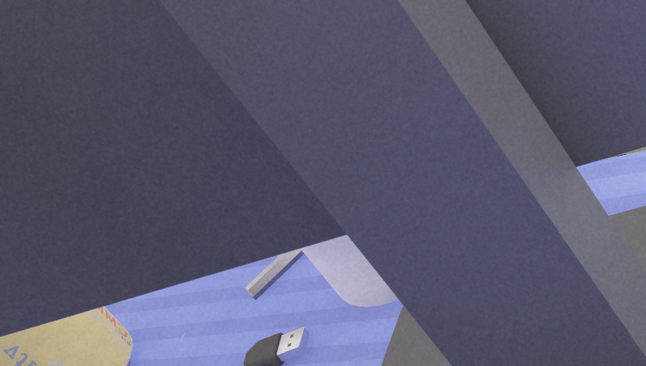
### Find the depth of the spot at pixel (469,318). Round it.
35 cm

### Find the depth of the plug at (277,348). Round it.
53 cm

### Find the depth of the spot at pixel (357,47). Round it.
29 cm

